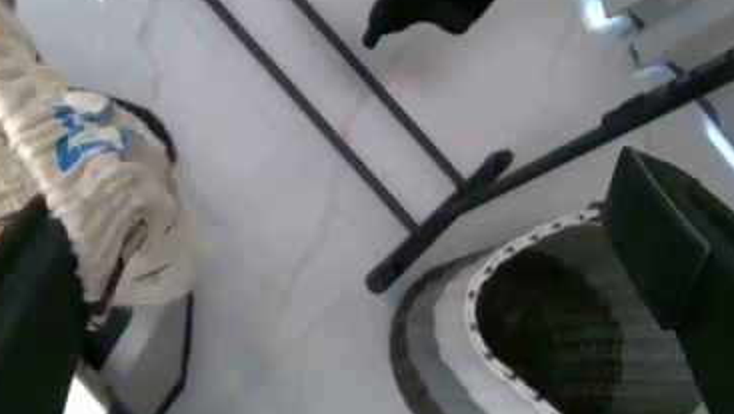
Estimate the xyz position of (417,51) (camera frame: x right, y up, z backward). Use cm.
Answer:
(10.1, 31.2, -130.8)

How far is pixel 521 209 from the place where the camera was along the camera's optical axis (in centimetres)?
131.1

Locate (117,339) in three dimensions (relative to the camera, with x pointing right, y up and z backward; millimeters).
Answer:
(-283, -150, -723)

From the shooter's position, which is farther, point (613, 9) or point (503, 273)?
point (613, 9)

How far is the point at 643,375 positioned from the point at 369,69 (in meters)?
0.713

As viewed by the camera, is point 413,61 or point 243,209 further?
point 413,61

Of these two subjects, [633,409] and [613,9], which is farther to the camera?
[613,9]

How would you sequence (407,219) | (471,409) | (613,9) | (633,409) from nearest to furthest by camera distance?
(471,409)
(633,409)
(407,219)
(613,9)

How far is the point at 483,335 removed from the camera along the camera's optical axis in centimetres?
118.9

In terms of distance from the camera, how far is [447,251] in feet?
4.013

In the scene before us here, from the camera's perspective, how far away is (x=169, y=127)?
106.9 cm

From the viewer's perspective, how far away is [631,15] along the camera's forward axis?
1.497m

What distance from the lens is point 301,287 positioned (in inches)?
42.91

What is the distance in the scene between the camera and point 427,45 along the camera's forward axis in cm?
132.3

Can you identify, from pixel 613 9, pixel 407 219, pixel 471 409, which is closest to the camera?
pixel 471 409

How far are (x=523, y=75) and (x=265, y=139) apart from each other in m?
0.596

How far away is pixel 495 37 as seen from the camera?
1.396 m

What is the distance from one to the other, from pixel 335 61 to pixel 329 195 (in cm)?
26.6

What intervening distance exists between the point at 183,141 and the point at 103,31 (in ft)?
0.763

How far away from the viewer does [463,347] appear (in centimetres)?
74.0

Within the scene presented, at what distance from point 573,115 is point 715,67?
733 mm

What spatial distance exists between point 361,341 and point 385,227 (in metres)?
0.208

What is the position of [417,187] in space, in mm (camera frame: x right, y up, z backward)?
(93, 36, -1225)
